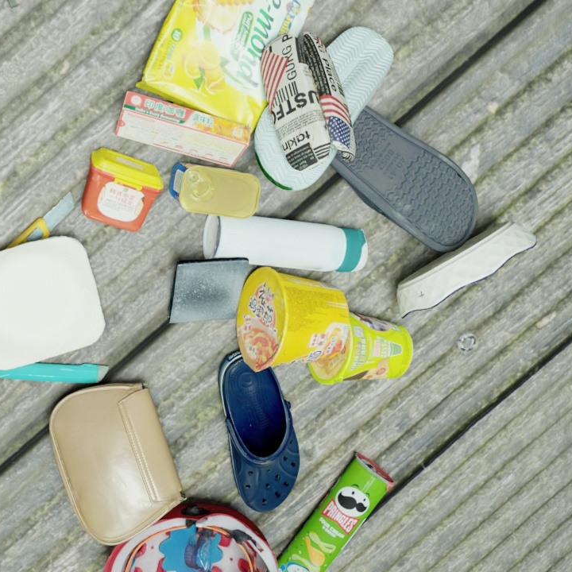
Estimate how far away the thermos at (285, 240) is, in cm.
98.8
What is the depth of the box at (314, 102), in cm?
85.6
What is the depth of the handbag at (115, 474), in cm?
97.6
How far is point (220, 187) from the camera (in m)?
0.90
